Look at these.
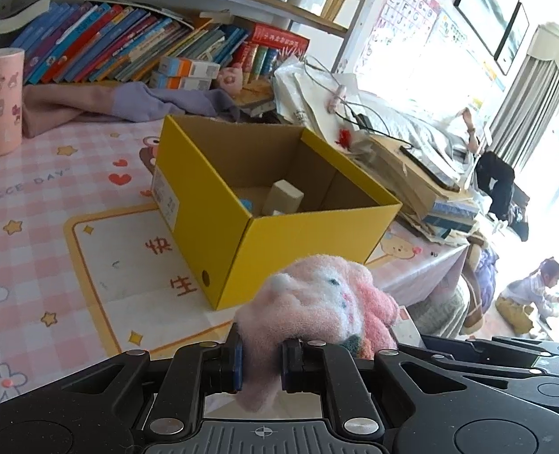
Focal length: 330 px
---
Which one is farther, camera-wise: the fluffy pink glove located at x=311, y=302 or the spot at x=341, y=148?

The spot at x=341, y=148.

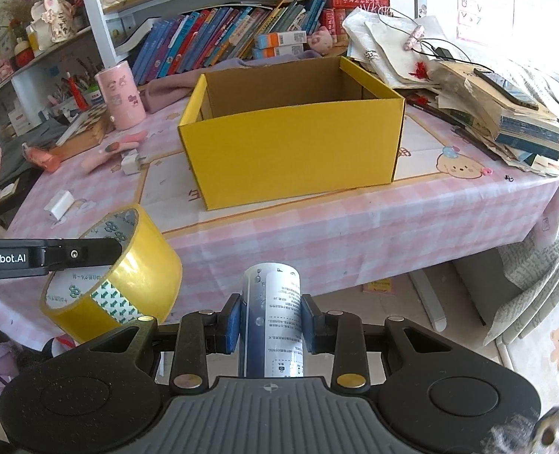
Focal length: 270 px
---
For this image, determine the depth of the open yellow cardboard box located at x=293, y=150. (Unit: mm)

Around 280 millimeters.

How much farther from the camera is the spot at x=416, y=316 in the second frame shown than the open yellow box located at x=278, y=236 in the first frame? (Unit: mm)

644 millimeters.

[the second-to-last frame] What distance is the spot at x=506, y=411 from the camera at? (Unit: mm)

Around 54 millimeters.

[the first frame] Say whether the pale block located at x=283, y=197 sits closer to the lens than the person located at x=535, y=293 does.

Yes.

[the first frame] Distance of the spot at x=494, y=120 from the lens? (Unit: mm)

Around 2892 millimeters.

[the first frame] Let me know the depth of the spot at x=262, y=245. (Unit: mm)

Around 282 millimeters.

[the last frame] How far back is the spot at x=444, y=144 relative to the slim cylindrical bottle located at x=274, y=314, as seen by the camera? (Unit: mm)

Around 281 millimeters.

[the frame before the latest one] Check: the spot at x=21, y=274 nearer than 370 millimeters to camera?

Yes.

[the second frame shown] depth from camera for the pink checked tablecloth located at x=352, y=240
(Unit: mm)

Around 331 millimeters.

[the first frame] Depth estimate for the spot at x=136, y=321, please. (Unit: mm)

Around 269 millimeters.

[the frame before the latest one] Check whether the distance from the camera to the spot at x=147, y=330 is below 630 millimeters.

Yes.

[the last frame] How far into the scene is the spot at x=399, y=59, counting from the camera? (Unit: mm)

Around 509 millimeters.

